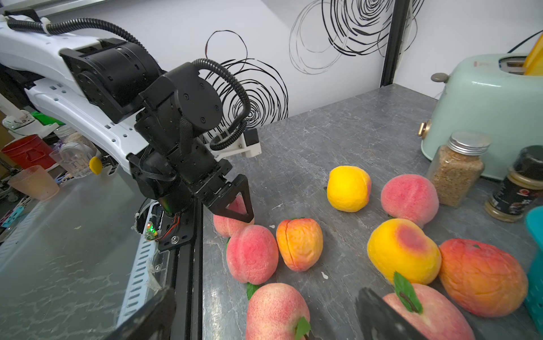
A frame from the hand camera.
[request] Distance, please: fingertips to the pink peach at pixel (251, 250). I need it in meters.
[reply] 0.171 meters
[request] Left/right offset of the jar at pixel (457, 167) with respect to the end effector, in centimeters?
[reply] 27.9 centimeters right
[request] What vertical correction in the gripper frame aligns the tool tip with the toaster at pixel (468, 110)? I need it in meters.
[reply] 0.031 meters up
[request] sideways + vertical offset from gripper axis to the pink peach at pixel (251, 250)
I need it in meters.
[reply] 0.021 meters left, 0.119 meters down
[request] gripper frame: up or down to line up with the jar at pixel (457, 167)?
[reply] Down
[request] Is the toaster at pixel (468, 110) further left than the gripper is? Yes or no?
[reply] No
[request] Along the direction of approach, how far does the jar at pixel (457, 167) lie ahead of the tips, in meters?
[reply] 0.189 meters
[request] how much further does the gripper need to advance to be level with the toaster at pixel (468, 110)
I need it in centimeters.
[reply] 24.9 centimeters
